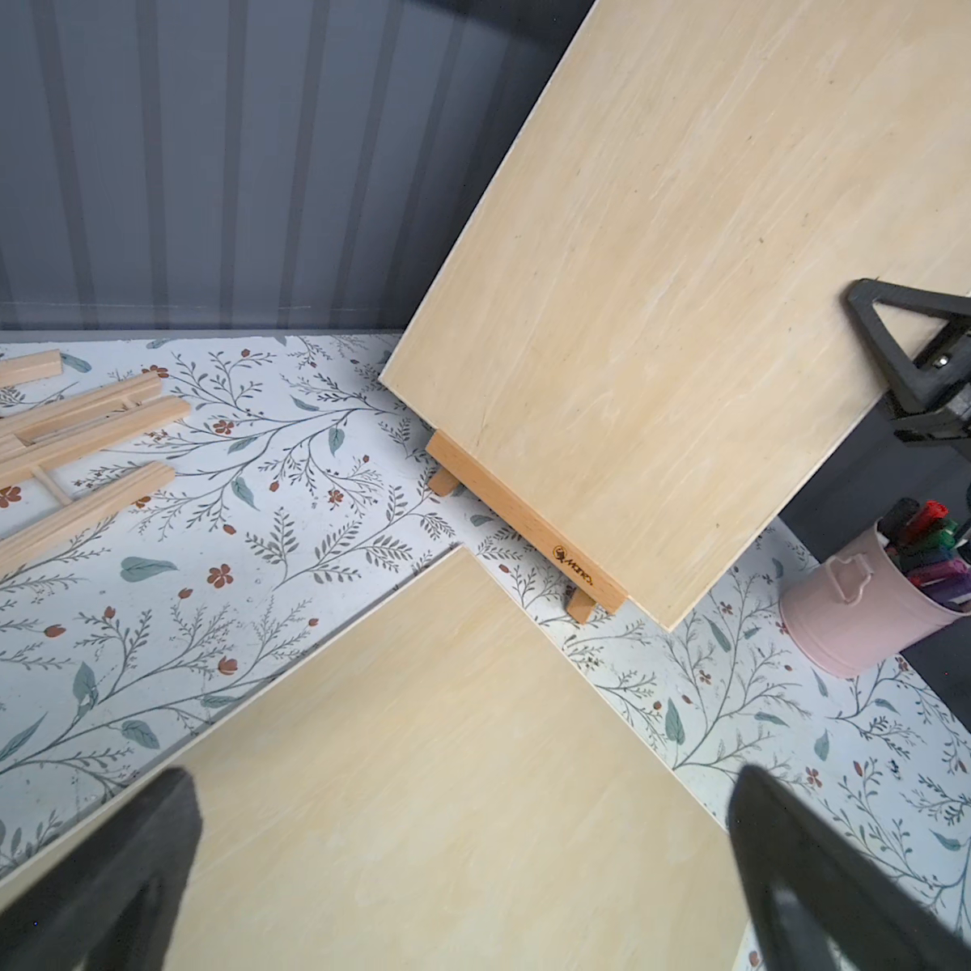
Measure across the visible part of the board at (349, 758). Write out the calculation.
Physical size ≈ 31.3 cm
Edges: (171, 758), (657, 758)
Apparent size = 657 − 171 = 486 px
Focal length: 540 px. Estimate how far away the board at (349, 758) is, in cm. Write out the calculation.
Distance from the camera = focal length × physical size / apparent size = 540 × 31.3 / 486 = 34.8 cm
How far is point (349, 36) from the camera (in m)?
0.41
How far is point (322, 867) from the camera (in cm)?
28.5
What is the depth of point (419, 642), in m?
0.38
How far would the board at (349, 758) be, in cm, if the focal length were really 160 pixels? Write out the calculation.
Distance from the camera = focal length × physical size / apparent size = 160 × 31.3 / 486 = 10.3 cm
